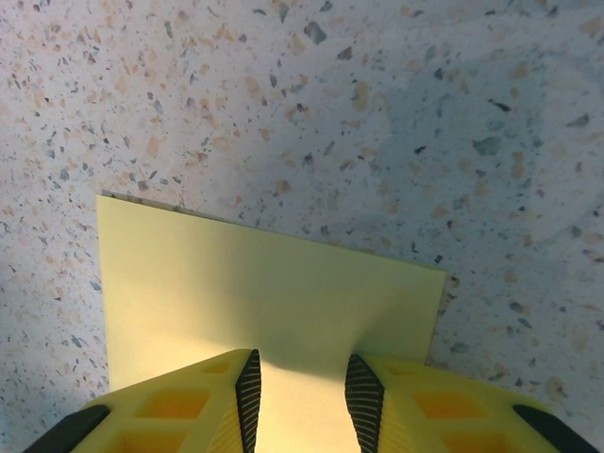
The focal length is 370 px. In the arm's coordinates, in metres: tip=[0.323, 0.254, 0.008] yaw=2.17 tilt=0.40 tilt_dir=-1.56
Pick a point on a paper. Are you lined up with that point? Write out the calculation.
Paper: at (264, 278)
Going straight down, the gripper lands at: (311, 363)
Offset right in the image ≈ -0.012 m
Offset up in the image ≈ 0.023 m
Image right, in the arm's axes = (cos(yaw), sin(yaw)) = (cos(2.17), sin(2.17)) = (-0.564, 0.826)
Image up, in the arm's axes = (-sin(yaw), cos(yaw)) = (-0.826, -0.564)
Move = offset right × image right + offset up × image up = -0.012 × (-0.564, 0.826) + 0.023 × (-0.826, -0.564) = (-0.012, -0.023) m
Goal = tip + move = (0.323, 0.254) + (-0.012, -0.023) = (0.311, 0.231) m
Distance to move = √((-0.012)² + (-0.023)²) = 0.026 m
Lined up (within 0.02 m)? 0.026 ≥ 0.02, so no
